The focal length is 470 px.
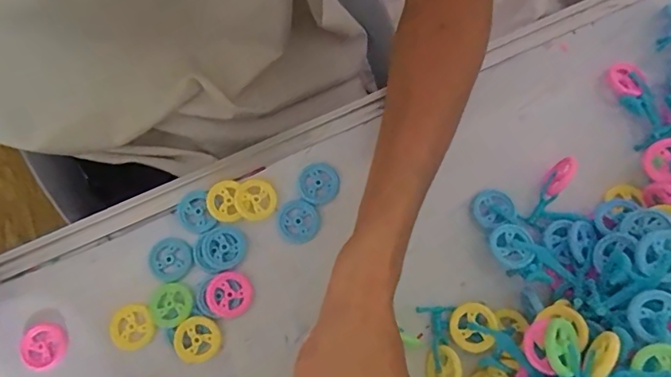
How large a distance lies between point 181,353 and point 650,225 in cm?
31.0

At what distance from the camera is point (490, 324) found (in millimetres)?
296

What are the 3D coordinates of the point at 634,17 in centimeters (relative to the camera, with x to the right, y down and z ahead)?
(23.4, -13.4, 36.7)

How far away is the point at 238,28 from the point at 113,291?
8.46 inches

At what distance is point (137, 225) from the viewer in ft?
1.10

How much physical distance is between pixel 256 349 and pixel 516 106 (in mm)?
266

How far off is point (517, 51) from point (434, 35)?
115 millimetres

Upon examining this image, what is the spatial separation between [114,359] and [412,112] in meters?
0.25

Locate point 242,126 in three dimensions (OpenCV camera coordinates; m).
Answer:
(-0.083, -0.055, 0.416)

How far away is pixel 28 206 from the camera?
2.860 ft

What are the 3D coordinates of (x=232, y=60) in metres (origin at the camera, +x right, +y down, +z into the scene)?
(-0.085, -0.106, 0.388)

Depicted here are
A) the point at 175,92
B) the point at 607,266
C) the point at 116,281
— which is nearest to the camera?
the point at 607,266

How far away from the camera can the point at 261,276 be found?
1.064ft

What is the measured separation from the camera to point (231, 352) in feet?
1.03

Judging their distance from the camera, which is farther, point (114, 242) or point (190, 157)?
point (190, 157)

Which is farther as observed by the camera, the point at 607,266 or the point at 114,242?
the point at 114,242

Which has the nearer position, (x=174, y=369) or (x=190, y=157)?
(x=174, y=369)

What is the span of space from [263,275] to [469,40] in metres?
0.21

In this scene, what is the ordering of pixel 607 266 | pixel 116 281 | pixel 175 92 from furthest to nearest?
pixel 175 92, pixel 116 281, pixel 607 266

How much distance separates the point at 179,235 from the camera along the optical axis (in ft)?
1.09

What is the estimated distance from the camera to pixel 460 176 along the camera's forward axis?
1.322ft

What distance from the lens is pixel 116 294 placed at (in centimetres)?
32.2

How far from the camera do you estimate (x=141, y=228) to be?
1.096 feet
